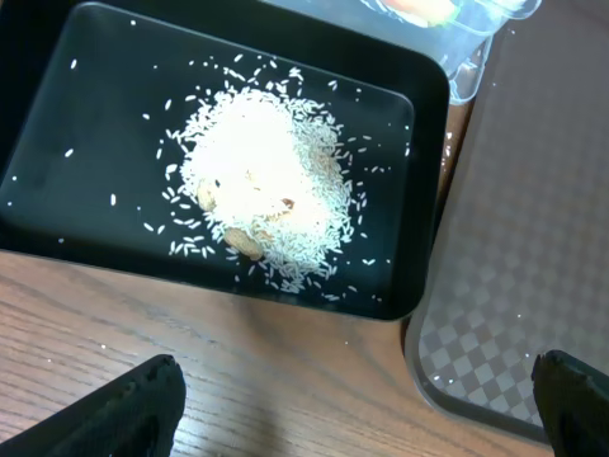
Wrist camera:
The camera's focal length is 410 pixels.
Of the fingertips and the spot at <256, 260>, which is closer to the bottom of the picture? the fingertips
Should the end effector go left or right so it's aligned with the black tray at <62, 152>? left
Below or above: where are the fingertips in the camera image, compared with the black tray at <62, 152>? below
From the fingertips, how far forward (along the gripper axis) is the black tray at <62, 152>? 178 millimeters
